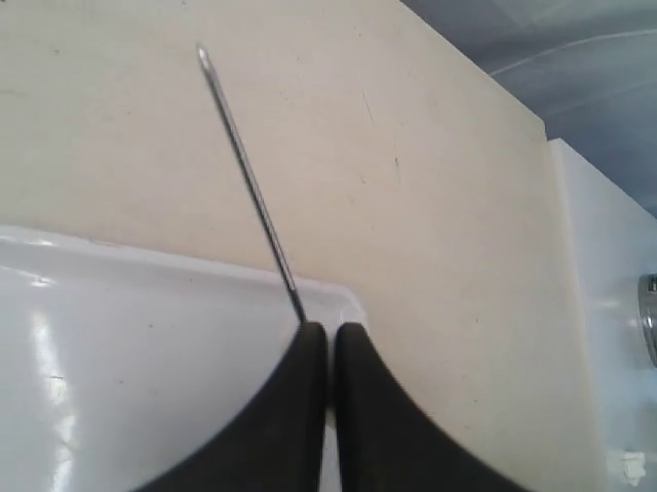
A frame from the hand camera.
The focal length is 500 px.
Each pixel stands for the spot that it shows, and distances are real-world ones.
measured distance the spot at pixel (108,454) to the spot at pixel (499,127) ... 602 mm.
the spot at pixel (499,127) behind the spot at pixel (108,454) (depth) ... 455 mm.
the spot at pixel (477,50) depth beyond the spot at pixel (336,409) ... 681 mm.
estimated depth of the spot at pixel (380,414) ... 78 mm.
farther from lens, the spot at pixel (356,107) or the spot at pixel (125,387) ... The spot at pixel (356,107).
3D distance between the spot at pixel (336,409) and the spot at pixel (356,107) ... 349 mm.
